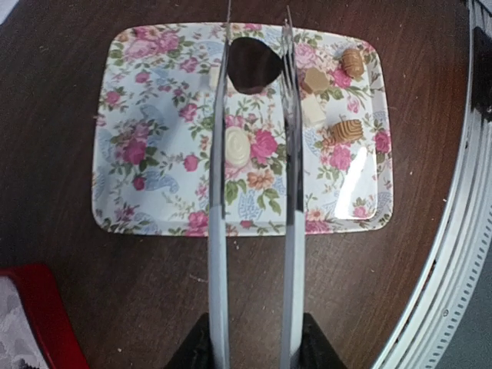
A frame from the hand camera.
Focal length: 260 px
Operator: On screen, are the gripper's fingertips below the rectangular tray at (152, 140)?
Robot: Yes.
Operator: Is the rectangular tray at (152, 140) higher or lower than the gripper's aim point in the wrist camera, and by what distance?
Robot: 37 millimetres up relative to the gripper axis.
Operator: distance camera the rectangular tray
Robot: Roughly 231 millimetres from the viewpoint.
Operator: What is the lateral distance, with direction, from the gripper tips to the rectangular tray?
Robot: About 98 millimetres left.
